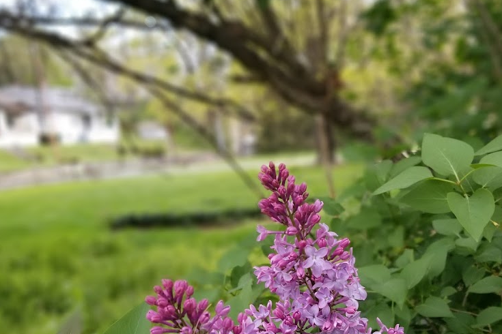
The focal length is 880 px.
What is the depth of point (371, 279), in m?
0.99
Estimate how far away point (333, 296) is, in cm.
78.9
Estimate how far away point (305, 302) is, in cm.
79.0
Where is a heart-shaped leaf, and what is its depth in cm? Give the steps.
Pixel: (472, 210)
Endpoints: (457, 193), (482, 232)
Size in pixels = sqrt((482 - 457)^2 + (232 - 193)^2) = 46 px
Real size: about 4.5 cm
Depth = focal length * real size / size in pixels = 880 * 4.5 / 46 = 86.1 cm
